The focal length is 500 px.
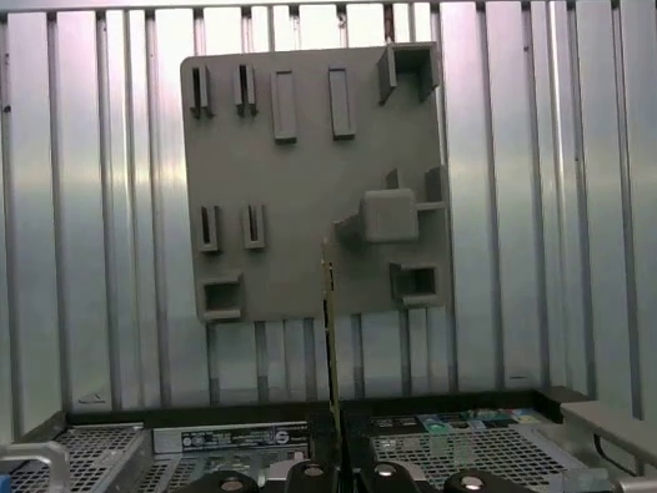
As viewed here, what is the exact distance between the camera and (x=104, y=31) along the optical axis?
0.40m

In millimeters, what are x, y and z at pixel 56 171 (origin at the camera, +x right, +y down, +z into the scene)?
(-222, -61, 394)

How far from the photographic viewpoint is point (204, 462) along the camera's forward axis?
1.170 feet

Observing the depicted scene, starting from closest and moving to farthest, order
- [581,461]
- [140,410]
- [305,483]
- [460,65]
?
[305,483] → [581,461] → [140,410] → [460,65]

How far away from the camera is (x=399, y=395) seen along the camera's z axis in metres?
0.41

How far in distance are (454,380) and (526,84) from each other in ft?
0.85

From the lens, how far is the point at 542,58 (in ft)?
1.40

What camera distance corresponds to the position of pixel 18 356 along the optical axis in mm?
387

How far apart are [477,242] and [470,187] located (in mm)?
47

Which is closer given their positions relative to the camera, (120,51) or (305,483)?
(305,483)

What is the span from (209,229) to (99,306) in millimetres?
113

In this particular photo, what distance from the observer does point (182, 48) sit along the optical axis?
0.40 metres

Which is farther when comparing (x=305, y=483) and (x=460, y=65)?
(x=460, y=65)

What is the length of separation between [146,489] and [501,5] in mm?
465

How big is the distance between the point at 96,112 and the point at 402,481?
38.9 centimetres

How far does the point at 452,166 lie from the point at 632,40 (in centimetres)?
19.5

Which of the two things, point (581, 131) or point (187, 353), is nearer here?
point (187, 353)

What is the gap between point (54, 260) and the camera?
15.39 inches

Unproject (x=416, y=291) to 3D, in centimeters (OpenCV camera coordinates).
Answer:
(6.8, 3.5, 38.6)

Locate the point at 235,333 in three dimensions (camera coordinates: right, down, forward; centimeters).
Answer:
(-7.6, 7.2, 40.2)

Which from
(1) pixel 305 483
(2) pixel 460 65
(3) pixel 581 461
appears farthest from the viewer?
(2) pixel 460 65

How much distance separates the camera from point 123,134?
39.8 cm

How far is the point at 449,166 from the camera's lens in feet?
1.37
